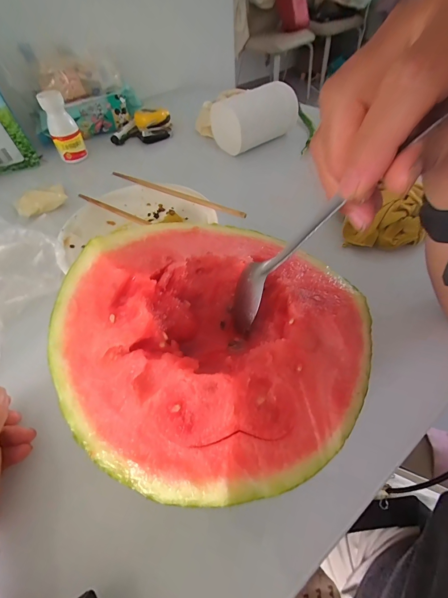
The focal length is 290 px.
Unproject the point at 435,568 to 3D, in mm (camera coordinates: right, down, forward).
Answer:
(166, 211, 228)

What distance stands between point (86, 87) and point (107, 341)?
66.5 cm

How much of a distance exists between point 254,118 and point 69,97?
40.1 centimetres

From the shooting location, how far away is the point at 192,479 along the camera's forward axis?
0.14 m

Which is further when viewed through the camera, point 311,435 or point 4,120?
point 4,120

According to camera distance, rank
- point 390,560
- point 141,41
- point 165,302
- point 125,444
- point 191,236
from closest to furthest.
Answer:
point 125,444, point 165,302, point 191,236, point 390,560, point 141,41

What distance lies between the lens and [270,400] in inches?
6.33

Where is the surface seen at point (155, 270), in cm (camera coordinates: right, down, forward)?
(-4.7, -2.0, 20.0)

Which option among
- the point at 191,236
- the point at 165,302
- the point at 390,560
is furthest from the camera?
the point at 390,560

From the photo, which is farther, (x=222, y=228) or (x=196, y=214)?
(x=196, y=214)

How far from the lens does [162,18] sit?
20.99 inches

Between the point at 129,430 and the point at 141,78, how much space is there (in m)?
0.78

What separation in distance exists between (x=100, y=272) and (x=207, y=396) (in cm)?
10.9

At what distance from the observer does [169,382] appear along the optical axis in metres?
0.16

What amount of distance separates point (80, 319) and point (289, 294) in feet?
0.47

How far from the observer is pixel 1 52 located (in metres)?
0.51

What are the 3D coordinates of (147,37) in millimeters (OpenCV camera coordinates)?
(-153, -524, 584)

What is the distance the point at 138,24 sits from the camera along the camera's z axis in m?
0.57

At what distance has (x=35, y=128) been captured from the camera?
592mm

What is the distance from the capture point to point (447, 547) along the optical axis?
0.756ft

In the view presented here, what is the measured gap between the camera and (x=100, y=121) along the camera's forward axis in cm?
61.4

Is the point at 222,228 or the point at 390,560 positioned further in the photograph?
the point at 390,560

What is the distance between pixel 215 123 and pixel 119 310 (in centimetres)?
48.4
